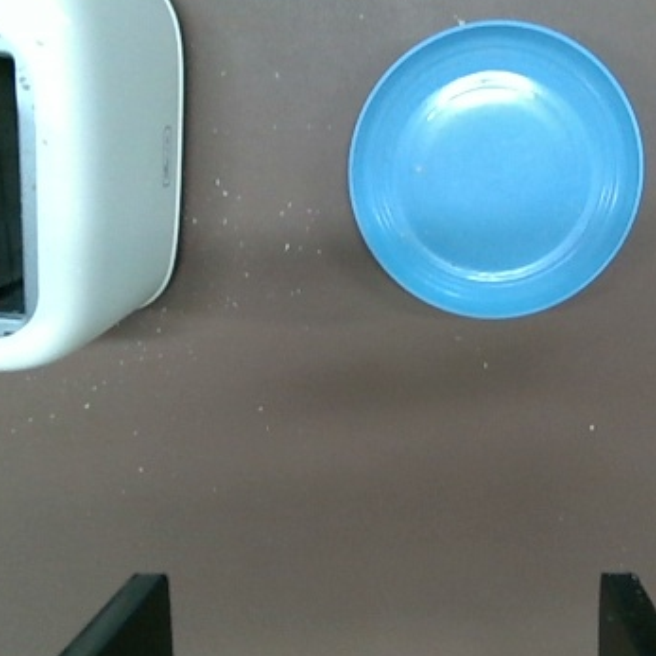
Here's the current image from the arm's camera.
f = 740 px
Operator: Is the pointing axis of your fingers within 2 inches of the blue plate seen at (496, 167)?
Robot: No
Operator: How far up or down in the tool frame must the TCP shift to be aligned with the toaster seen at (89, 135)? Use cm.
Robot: The up/down offset of the toaster seen at (89, 135) from the tool axis, in the tool frame, is 13.2 centimetres up.
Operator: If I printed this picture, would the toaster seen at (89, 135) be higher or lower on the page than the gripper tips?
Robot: The toaster seen at (89, 135) is higher in the picture.
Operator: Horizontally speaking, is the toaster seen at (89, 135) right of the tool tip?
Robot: No
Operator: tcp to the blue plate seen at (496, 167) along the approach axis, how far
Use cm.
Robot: Only counting the approach direction, the blue plate seen at (496, 167) is forward of the fingertip plane by 35.9 centimetres.
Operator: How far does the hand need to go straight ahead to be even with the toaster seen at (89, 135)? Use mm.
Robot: The axial distance from the jaws to the toaster seen at (89, 135) is 204 millimetres.
